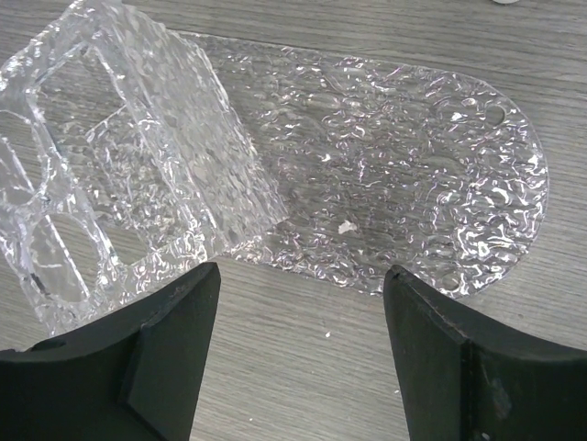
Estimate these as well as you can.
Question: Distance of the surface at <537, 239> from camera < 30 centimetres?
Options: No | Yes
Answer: Yes

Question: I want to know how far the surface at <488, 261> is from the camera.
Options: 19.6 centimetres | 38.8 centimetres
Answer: 19.6 centimetres

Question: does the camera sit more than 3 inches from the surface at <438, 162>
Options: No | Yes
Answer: Yes

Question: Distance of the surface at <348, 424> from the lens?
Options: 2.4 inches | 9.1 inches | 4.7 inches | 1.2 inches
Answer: 9.1 inches

